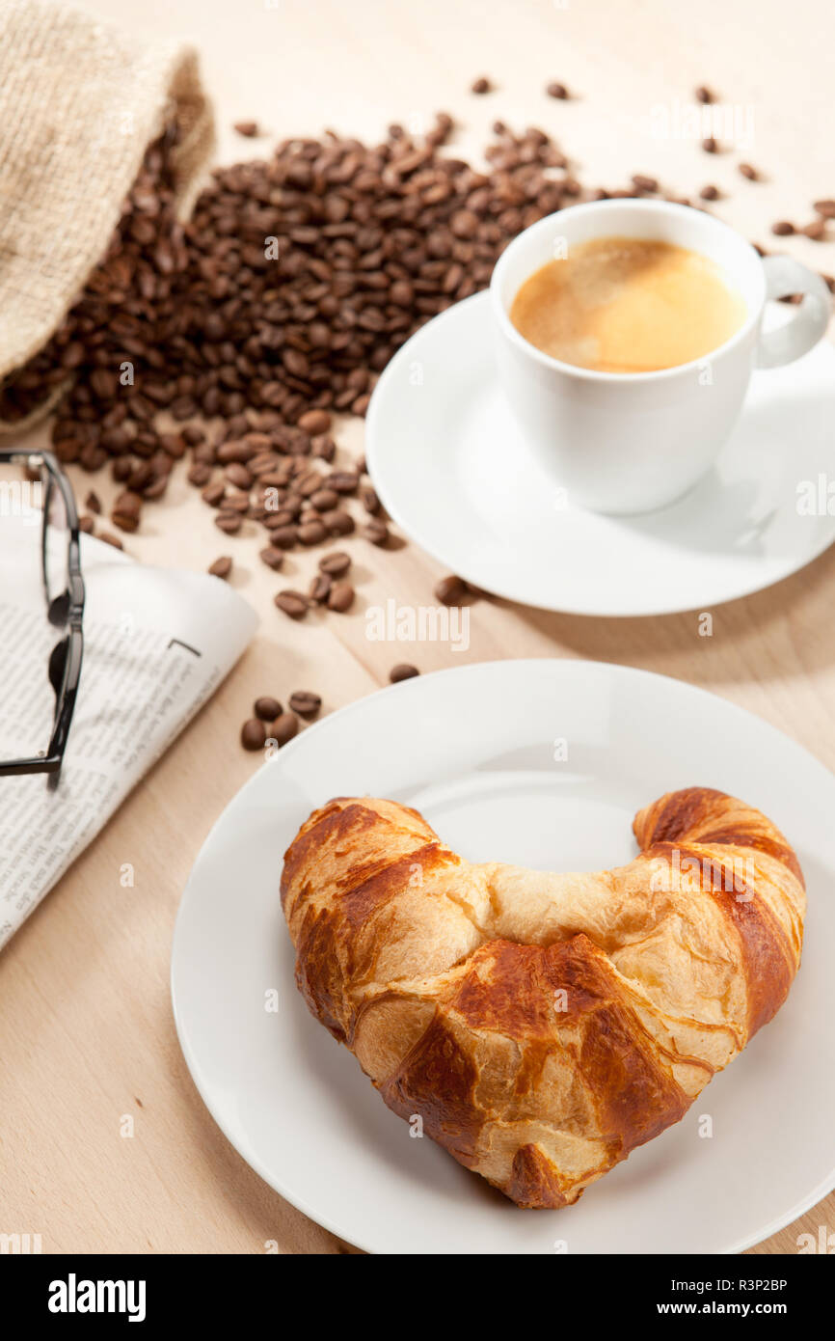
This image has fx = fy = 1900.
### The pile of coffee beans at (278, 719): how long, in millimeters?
26 mm

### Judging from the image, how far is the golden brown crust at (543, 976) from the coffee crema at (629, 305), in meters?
0.219 m

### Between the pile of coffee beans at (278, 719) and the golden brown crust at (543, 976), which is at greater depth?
the pile of coffee beans

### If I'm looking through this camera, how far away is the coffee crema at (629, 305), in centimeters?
56.5 cm

